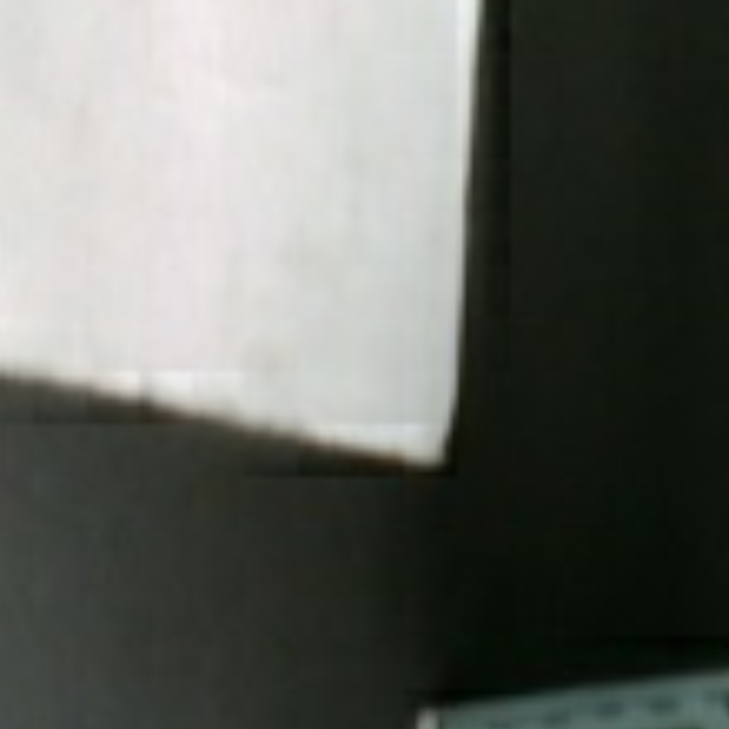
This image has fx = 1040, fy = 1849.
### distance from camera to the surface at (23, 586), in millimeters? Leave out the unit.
100

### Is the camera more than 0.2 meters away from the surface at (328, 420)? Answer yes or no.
No.

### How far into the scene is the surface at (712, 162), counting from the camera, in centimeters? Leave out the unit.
8.4

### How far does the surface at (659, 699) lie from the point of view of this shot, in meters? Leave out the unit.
0.090

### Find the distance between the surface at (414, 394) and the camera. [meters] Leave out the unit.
0.091

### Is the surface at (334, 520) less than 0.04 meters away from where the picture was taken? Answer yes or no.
No.

